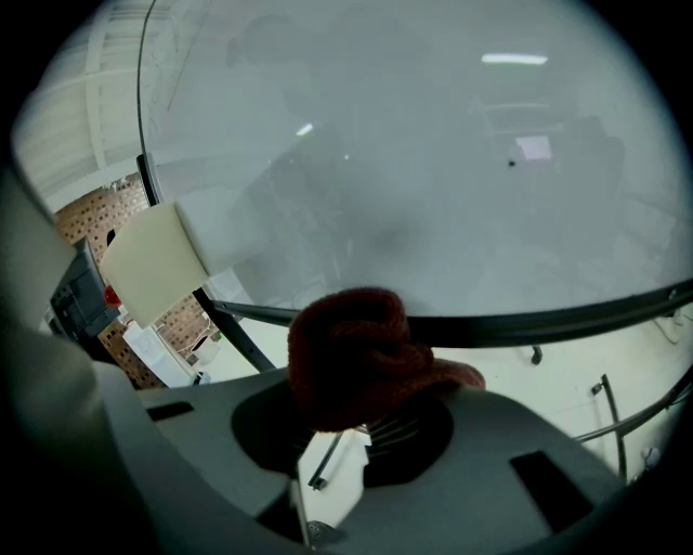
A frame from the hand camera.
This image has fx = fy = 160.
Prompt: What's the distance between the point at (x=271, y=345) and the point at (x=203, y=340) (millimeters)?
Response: 920 millimeters

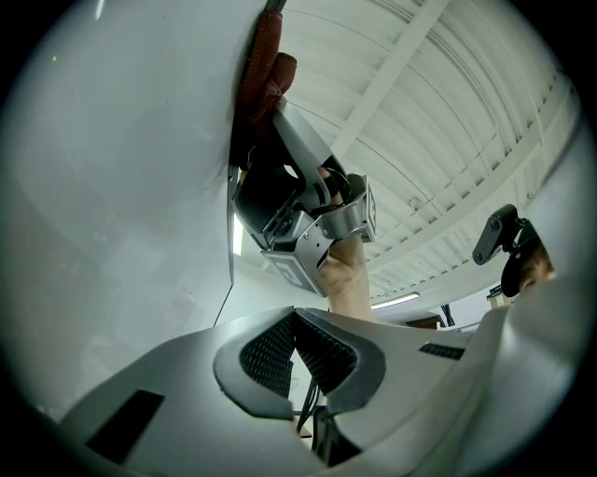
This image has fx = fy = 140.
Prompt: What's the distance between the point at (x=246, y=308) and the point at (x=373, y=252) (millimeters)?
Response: 2418 millimeters

